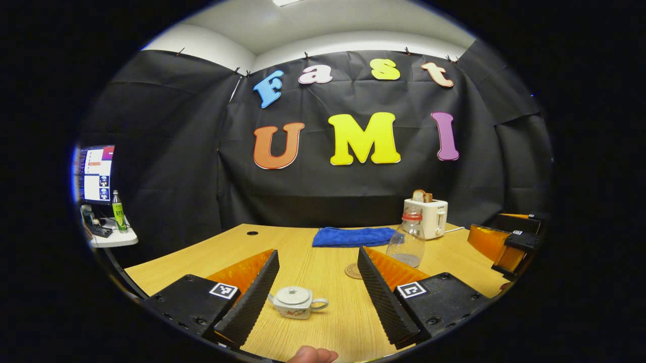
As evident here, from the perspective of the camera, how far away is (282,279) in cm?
31.6

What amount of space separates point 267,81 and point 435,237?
1.465 meters

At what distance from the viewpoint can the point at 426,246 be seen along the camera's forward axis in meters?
0.433

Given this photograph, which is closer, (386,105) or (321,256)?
(321,256)

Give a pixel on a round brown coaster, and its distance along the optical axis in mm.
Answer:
[353,271], 352 mm

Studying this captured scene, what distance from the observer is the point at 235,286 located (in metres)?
0.070

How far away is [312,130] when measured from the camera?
80.9 centimetres

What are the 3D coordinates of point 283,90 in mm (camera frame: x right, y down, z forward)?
(-247, -712, 880)

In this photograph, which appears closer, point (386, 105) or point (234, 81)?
point (386, 105)

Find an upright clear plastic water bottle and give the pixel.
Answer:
[407, 238]

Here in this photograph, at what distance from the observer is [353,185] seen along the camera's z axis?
73.4 cm

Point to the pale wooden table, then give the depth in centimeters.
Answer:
(323, 247), 53.4 centimeters

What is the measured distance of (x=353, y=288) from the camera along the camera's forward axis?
280mm

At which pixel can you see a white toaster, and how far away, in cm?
[427, 217], 47.7 cm

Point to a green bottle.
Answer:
[118, 212]

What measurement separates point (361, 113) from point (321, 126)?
0.739 feet

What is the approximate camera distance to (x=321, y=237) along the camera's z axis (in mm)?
592

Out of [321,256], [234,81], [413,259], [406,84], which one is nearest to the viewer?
[413,259]

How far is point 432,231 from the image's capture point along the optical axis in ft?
1.521

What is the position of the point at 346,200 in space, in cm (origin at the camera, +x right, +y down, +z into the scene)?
(11.7, 8.1, 73.5)

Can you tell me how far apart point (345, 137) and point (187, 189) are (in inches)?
35.72

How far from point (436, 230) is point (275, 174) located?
2.609 feet

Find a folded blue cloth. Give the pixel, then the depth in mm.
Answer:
(353, 237), 571 mm
